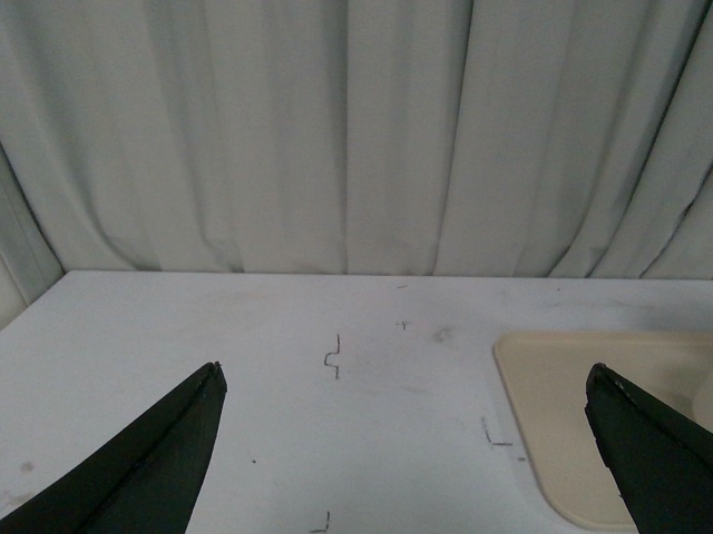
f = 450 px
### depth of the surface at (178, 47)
roughly 44.6 centimetres

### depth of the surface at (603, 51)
roughly 44.5 centimetres

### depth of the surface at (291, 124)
roughly 48.3 centimetres

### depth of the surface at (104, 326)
roughly 53.1 centimetres

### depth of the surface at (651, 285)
roughly 60.8 centimetres

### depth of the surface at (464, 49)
roughly 44.5 centimetres

